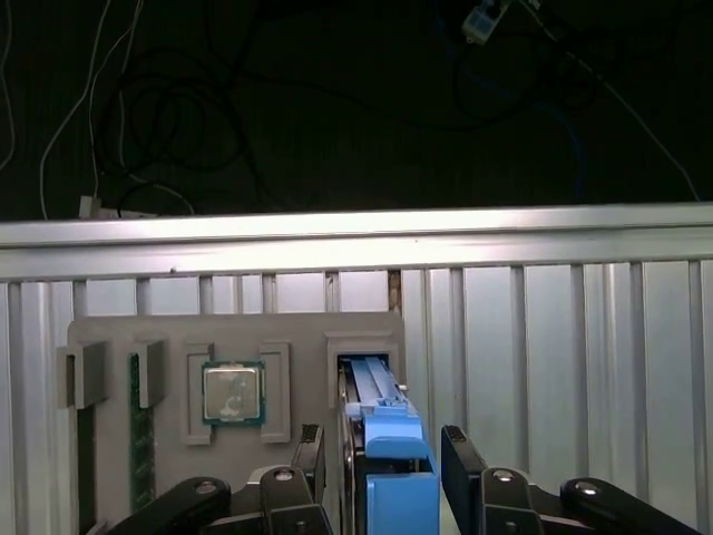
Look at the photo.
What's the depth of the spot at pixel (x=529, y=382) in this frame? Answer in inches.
11.0 in
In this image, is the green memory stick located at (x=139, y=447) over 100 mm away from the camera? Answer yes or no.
yes
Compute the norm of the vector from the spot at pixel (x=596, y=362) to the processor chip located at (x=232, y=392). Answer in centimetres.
22.9 cm
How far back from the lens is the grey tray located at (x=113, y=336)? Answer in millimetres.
264 mm
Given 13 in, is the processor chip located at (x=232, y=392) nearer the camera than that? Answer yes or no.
yes
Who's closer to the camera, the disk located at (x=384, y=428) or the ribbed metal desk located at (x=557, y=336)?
the disk
